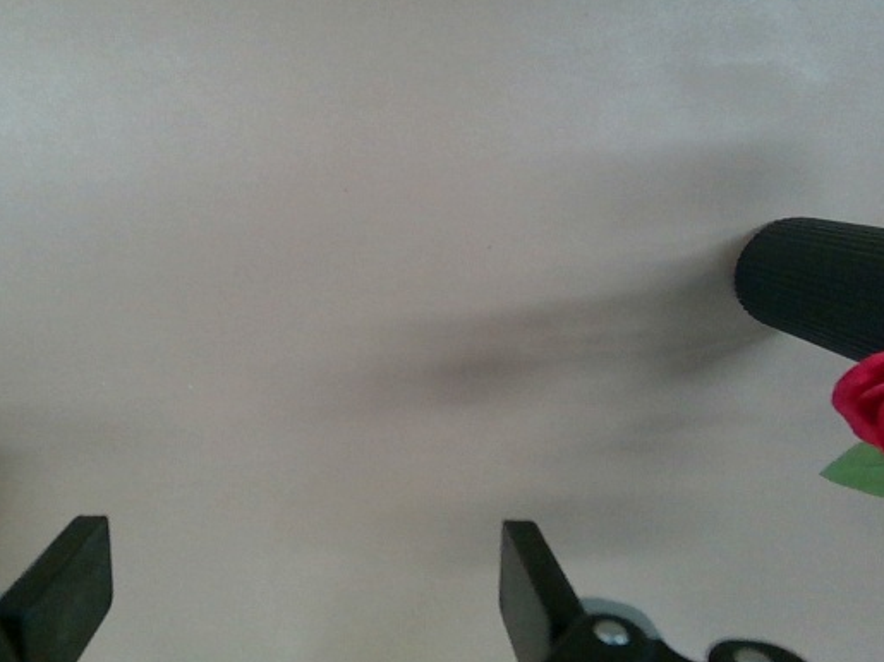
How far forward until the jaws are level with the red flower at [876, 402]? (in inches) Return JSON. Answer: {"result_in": 4.3}
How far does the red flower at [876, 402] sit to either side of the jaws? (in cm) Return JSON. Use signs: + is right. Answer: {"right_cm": 22.9}
